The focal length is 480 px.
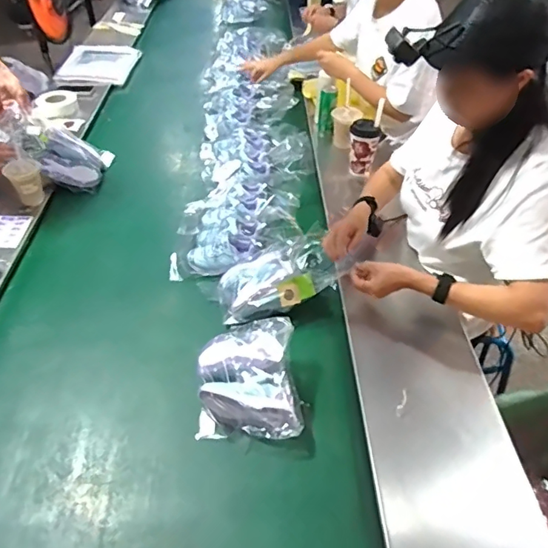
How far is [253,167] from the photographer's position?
55.44 inches

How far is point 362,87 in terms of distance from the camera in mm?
1574

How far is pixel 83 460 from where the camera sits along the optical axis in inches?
32.43

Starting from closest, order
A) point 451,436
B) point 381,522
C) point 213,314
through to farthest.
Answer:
point 381,522 < point 451,436 < point 213,314

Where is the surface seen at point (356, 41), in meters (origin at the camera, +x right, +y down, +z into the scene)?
(0.291, -0.831, 1.730)

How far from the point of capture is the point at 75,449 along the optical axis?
83.8 cm

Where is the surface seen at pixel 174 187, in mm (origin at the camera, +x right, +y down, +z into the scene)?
(-308, -269, 1479)

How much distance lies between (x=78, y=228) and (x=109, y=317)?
1.190ft

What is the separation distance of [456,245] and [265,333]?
0.43 m

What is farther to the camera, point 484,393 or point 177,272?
point 177,272

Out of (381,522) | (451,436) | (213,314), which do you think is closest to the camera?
(381,522)

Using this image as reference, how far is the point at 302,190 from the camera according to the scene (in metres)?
1.38

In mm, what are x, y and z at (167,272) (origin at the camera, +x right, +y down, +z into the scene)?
(-266, -4, 1182)

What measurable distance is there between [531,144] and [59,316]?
1.03 metres

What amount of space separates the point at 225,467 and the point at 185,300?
416 millimetres

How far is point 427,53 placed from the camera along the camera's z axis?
0.82m

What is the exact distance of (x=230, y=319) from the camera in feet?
3.45

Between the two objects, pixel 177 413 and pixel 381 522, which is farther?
pixel 177 413

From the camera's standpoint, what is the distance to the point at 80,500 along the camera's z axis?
0.78 metres

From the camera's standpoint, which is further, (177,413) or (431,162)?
(431,162)

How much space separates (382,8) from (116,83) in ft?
3.76

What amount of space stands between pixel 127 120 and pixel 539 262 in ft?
4.95

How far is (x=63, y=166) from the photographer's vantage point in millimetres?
1393
